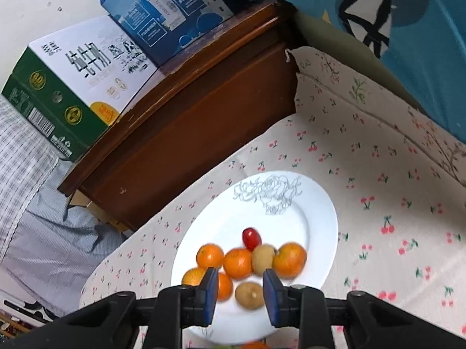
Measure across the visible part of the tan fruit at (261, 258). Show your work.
Actual size ≈ 3.0 cm
Opposite edges: (258, 275), (265, 244)
Size in pixels = √((265 − 258)² + (275 − 244)²) = 32 px
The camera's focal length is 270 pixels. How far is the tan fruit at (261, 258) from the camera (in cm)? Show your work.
Distance from the camera = focal length × actual size ÷ size in pixels = 270 × 3.0 ÷ 32 = 25.3 cm
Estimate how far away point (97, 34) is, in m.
0.406
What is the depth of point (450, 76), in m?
0.101
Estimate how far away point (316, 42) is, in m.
0.286
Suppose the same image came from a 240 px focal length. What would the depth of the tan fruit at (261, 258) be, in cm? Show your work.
Distance from the camera = focal length × actual size ÷ size in pixels = 240 × 3.0 ÷ 32 = 22.5 cm
